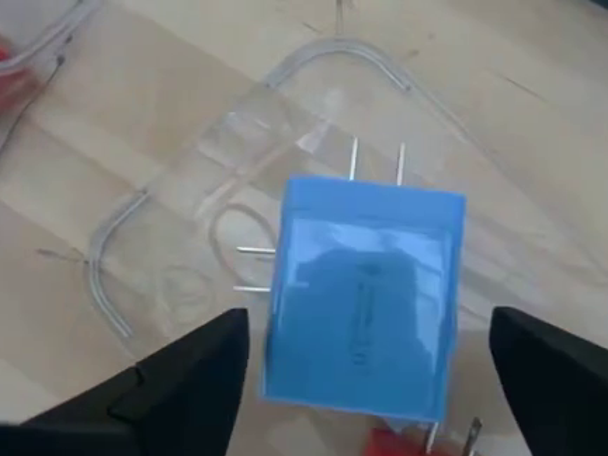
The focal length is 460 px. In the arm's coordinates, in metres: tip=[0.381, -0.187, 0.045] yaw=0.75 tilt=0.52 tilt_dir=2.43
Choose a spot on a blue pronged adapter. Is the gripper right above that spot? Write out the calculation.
Blue pronged adapter: at (365, 312)
Where the gripper would land: (376, 326)
Error right in the picture ≈ -0.002 m
Error up in the picture ≈ 0.003 m
Picture right, in the arm's axes = (cos(yaw), sin(yaw)) = (cos(0.75), sin(0.75)) = (0.732, 0.682)
Picture up, in the arm's axes = (-sin(yaw), cos(yaw)) = (-0.682, 0.732)
Move = error right × picture right + error up × picture up = -0.002 × (0.732, 0.682) + 0.003 × (-0.682, 0.732) = (-0.004, 0.001) m
Goal = tip + move = (0.381, -0.187) + (-0.004, 0.001) = (0.377, -0.186) m
Length of the move = √((-0.004)² + 0.001²) = 0.004 m
Lined up (within 0.02 m)? 0.004 < 0.02, so yes
